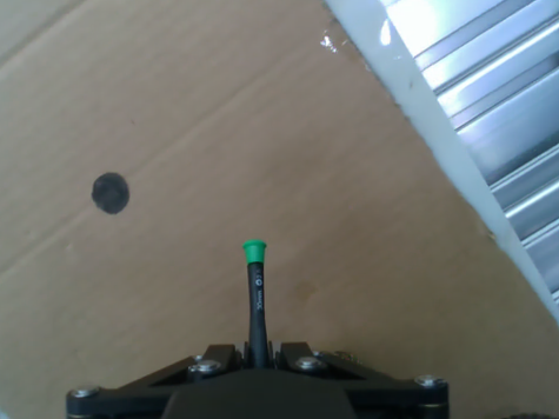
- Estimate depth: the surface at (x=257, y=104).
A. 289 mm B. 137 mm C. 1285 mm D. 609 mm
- A
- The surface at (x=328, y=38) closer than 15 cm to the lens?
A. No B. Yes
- A
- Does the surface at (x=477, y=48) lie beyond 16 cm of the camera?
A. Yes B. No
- A
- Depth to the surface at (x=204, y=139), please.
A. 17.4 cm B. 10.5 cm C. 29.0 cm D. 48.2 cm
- C
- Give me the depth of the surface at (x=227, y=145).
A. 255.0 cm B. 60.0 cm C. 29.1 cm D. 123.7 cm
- C
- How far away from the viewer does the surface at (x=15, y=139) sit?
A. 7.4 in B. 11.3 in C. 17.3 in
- B
